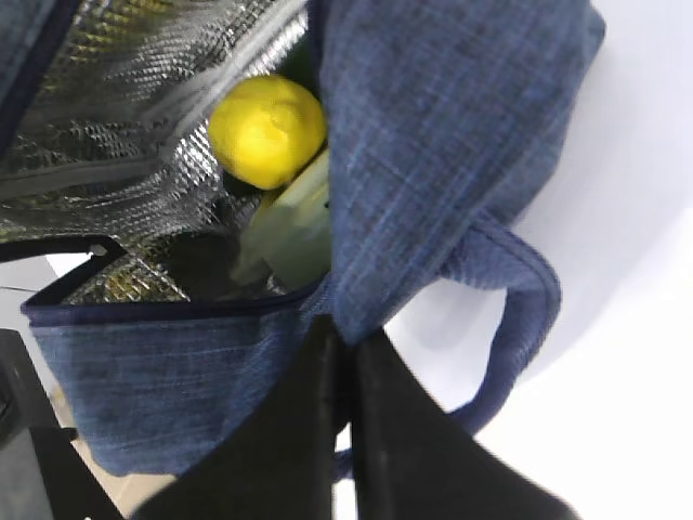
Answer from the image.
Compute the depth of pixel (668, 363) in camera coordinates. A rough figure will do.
Approximately 20 centimeters.
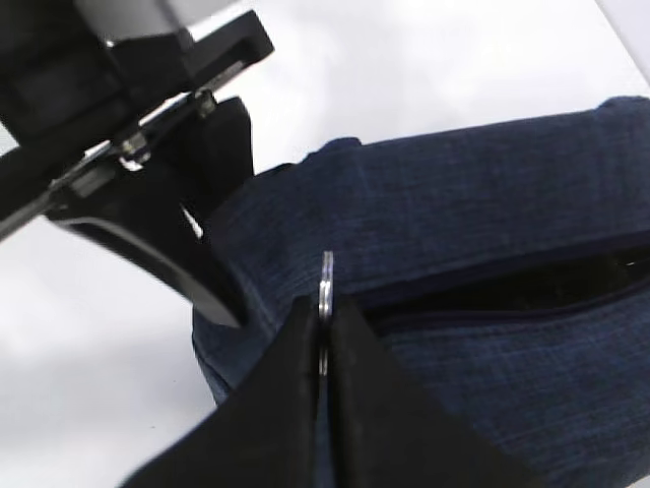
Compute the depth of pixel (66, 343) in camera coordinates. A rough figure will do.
Approximately 31 centimeters.
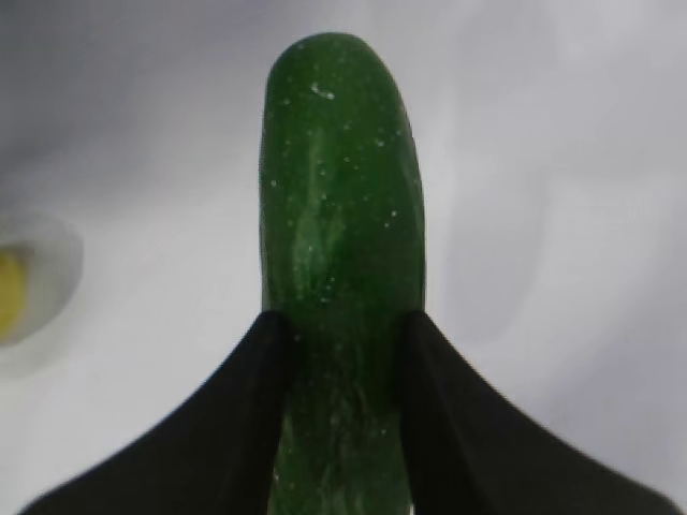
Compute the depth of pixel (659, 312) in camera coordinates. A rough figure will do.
Approximately 31 centimeters.
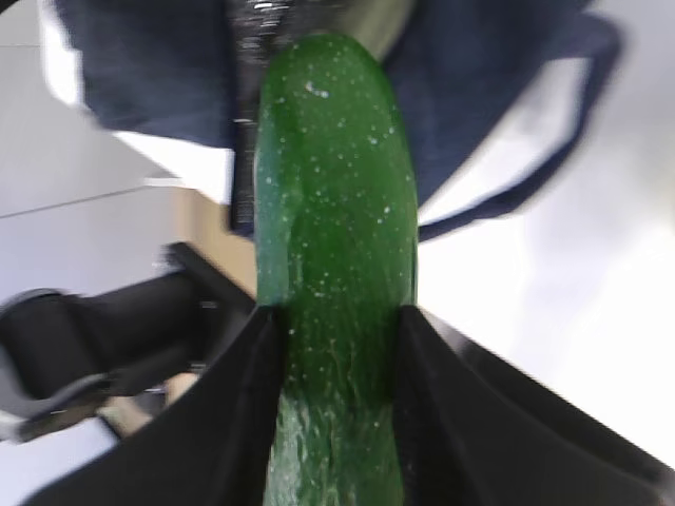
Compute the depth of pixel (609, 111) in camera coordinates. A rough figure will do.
Approximately 27 centimeters.
